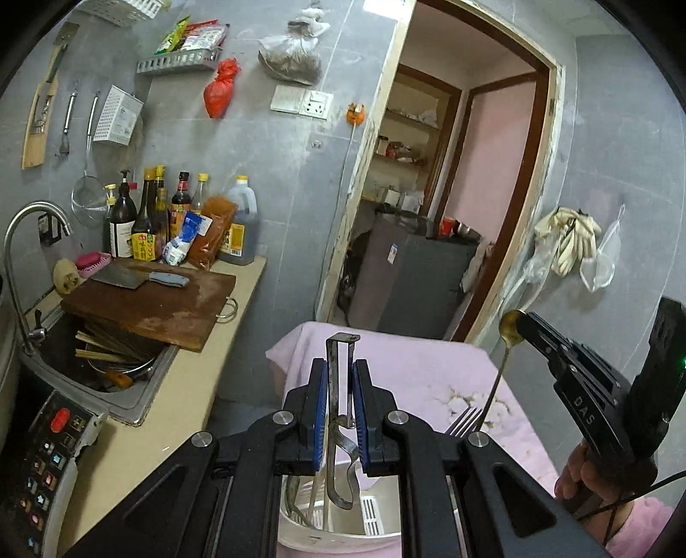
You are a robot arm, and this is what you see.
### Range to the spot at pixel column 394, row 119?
173.5 centimeters, roughly.

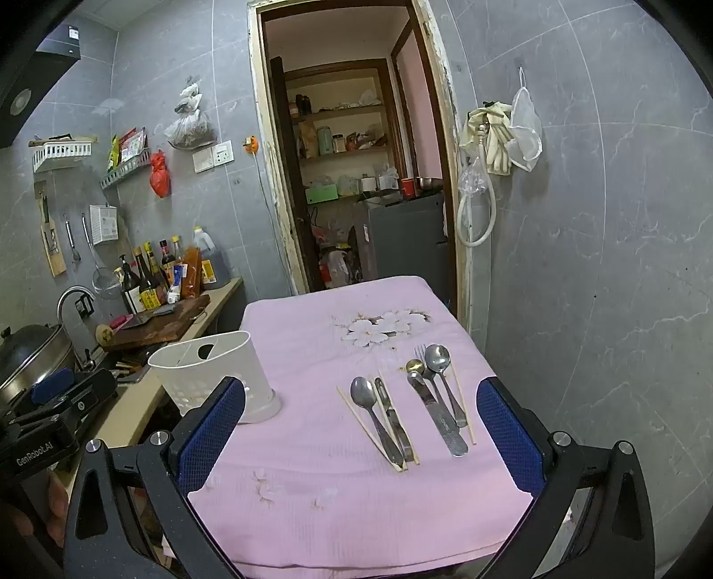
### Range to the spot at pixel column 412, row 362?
40.5 centimeters, roughly.

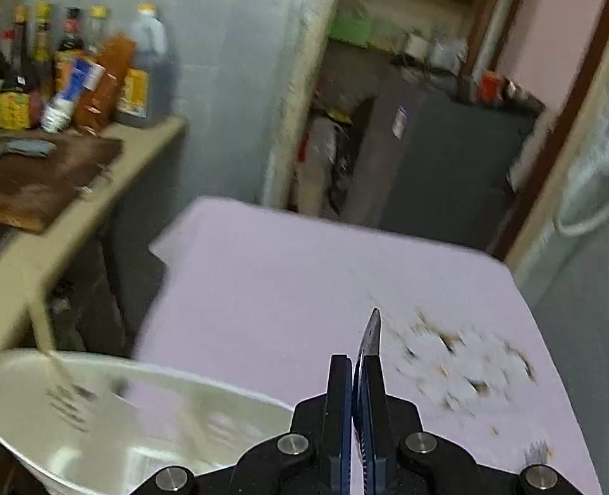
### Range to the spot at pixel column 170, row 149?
84.5 centimeters, roughly.

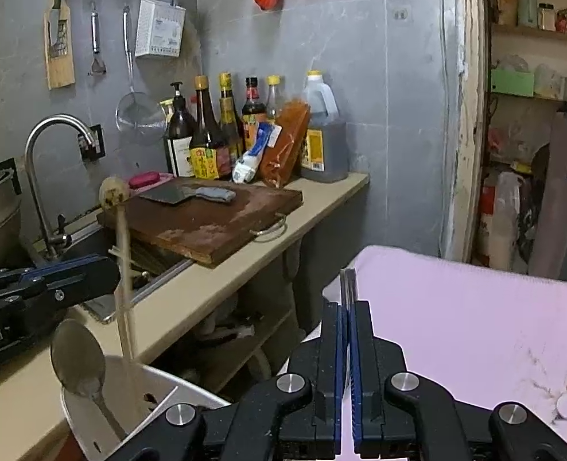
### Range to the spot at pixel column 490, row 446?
5.5 centimeters, roughly.

